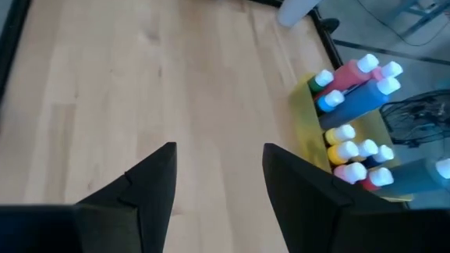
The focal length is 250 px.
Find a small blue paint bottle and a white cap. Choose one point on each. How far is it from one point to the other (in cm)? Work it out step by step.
Small blue paint bottle: pixel (327, 101), depth ~ 47.8 cm
White cap: pixel (367, 62), depth ~ 44.4 cm
Offset in the image plane ~ 8.6 cm
Depth offset = 47.8 - 44.4 = 3.4 cm
Straight-line distance = sqrt(offset in the image plane**2 + depth offset**2) = sqrt(8.6**2 + 3.4**2) = 9.2 cm
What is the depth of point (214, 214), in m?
0.39
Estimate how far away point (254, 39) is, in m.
0.63
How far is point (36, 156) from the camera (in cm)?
34.5
